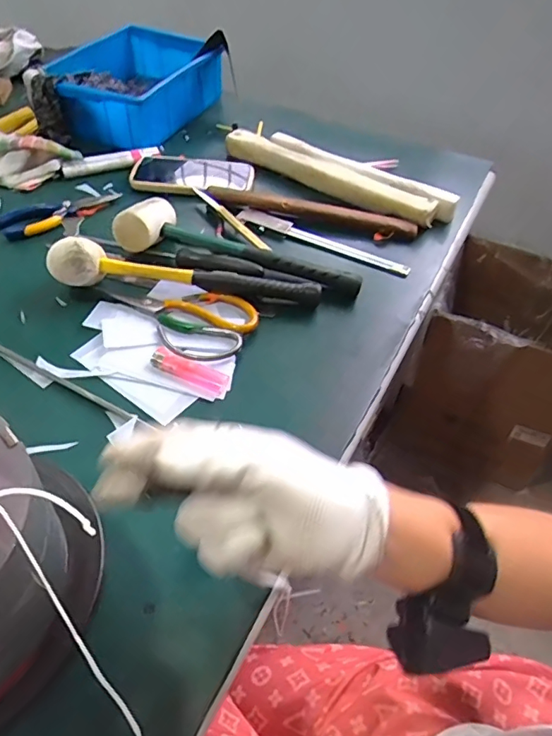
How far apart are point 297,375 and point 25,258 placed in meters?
0.357

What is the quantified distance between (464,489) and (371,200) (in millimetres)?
871

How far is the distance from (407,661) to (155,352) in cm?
32.7

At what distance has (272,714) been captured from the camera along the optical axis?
461mm

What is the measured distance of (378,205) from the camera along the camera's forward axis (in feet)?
2.286

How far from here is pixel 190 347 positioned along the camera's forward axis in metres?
0.498

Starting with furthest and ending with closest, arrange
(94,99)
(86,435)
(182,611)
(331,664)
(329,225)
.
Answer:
1. (94,99)
2. (329,225)
3. (331,664)
4. (86,435)
5. (182,611)

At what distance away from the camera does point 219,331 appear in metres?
0.512

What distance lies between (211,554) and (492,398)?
988 millimetres

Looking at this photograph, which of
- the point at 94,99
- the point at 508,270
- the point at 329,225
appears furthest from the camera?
the point at 508,270

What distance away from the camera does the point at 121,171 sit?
2.334ft

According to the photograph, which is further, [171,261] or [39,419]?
[171,261]

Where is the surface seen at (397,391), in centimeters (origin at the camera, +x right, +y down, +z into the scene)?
(29.0, 5.6, 118.6)

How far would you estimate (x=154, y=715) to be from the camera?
0.984 ft

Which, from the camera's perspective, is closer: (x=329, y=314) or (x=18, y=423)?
(x=18, y=423)

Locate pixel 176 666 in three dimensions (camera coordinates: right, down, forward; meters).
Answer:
(-0.064, 0.191, 0.319)

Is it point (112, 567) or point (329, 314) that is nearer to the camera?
point (112, 567)

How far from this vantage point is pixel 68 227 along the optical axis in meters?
0.615

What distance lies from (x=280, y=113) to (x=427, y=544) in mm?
889

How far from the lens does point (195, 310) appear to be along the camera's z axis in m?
0.528

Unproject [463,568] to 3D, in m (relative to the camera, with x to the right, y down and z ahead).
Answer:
(0.116, 0.125, 0.309)

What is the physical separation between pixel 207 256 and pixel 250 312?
0.098m

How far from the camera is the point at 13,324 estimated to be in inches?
20.30
